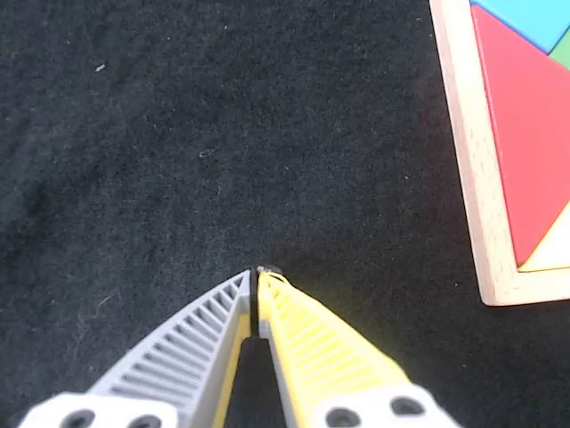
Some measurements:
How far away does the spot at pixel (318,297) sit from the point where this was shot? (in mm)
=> 139 millimetres
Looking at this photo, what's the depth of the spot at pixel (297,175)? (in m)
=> 0.145 metres
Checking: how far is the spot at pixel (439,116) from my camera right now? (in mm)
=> 147 millimetres
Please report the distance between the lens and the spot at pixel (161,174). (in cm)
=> 14.4 centimetres
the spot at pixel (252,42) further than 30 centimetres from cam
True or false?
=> false
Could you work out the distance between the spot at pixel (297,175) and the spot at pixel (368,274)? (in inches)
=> 1.7 inches
